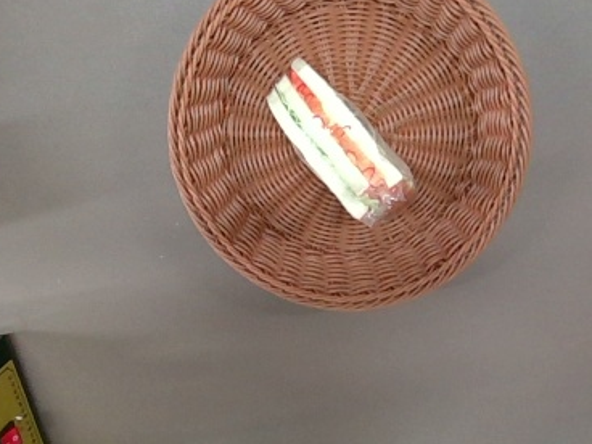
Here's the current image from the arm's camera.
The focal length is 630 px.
Tell me which is wider in reality: the sandwich or the round reddish-brown woven basket @ 226,216.
round reddish-brown woven basket
In the photo, is the round reddish-brown woven basket @ 226,216 right or left of the sandwich?
left
Hey, in this wrist-cam shot, is the sandwich down or up from the round reddish-brown woven basket @ 226,216?
up
